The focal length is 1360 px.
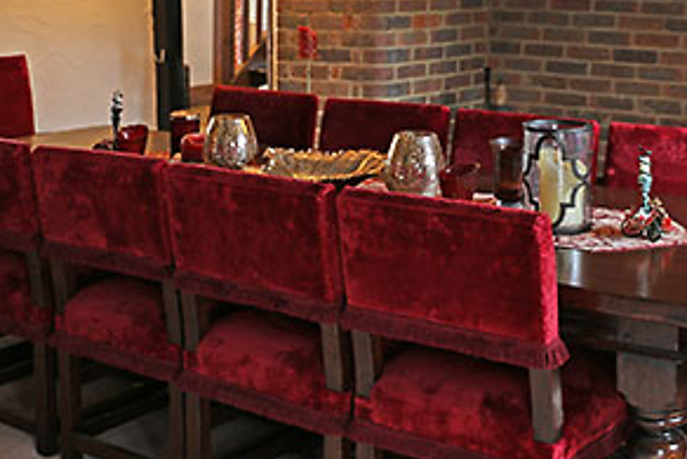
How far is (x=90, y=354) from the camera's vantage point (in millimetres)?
3700

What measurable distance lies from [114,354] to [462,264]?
1.24m

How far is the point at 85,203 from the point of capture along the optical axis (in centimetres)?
360

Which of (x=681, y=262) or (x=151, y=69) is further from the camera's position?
(x=151, y=69)

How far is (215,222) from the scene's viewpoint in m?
3.23

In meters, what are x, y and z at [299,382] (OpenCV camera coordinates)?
(-0.10, 0.36, 3.18)

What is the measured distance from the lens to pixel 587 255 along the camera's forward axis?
3088 millimetres

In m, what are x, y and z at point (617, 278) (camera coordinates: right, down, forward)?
(0.58, 0.11, 2.86)

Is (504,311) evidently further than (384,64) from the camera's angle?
No

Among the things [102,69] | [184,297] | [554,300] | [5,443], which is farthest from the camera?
[102,69]

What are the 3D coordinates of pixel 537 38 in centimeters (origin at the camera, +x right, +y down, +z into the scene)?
(91, -89, 633)

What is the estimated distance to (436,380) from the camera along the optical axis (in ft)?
9.72

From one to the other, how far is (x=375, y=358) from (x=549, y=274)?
545 millimetres

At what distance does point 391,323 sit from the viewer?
9.59ft

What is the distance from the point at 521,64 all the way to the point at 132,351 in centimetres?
331

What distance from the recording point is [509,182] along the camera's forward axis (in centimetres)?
341

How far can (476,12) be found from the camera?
250 inches

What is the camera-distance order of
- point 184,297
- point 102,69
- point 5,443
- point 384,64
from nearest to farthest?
point 184,297, point 5,443, point 384,64, point 102,69

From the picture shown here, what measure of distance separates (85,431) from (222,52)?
6689 millimetres

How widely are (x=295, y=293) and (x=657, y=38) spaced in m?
3.42

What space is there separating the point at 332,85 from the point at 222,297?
2.88m

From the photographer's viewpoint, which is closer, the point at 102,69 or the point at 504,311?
the point at 504,311

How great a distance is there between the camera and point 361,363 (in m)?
3.06
